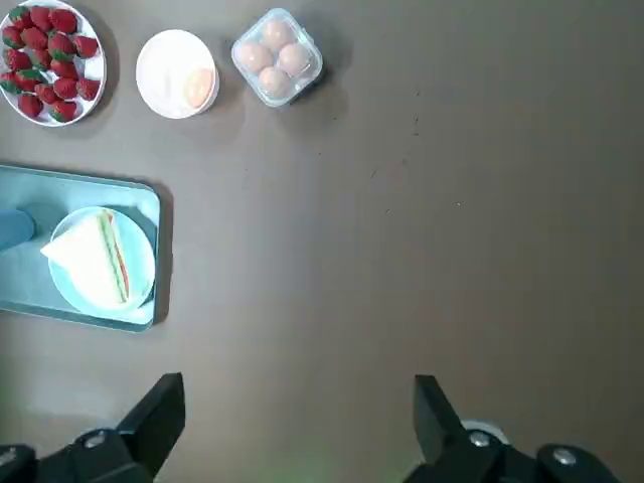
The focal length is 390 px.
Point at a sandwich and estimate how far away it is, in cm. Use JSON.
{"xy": [88, 251], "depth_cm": 58.0}
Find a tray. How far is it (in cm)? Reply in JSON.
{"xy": [47, 195], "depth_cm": 63.8}
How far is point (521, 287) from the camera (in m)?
0.579
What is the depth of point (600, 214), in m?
0.550
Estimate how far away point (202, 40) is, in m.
0.575
